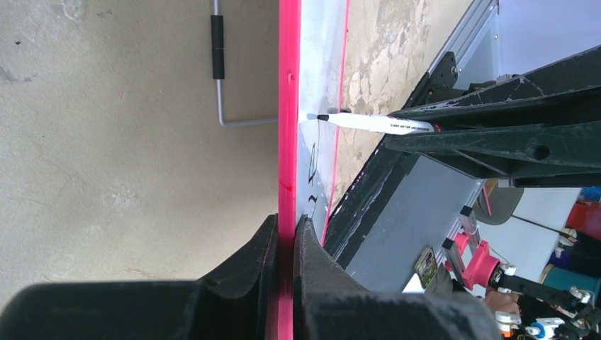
What is the forward (approach-axis) distance from the jaw tips to the white marker located at (x=375, y=123), in centimeters? Digits only.
=> 5.8
Should you shift left or right to be lined up with the white marker located at (x=375, y=123)?
=> right
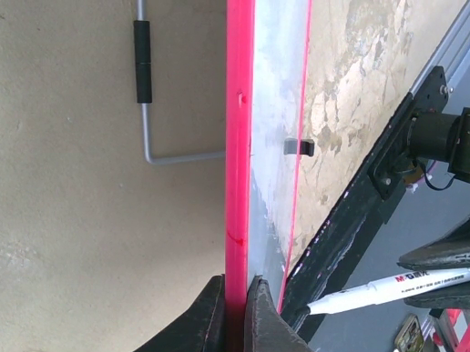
What is the forward (approach-axis) distance from the jaw tips to the black sleeve located at (x=142, y=81), in centimeters? Digits only.
=> 16.9
Should you shift left or right to be lined up with the black sleeve located at (x=142, y=81)?
=> left
